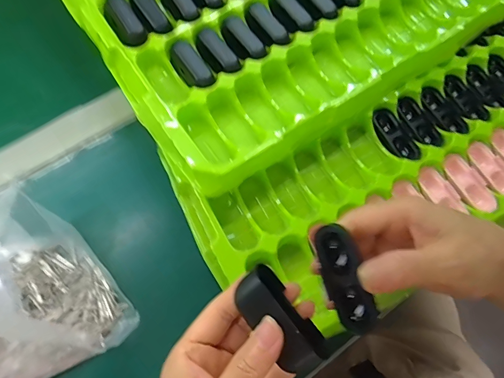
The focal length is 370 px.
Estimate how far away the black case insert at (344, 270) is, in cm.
21.6
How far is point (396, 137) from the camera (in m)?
0.370
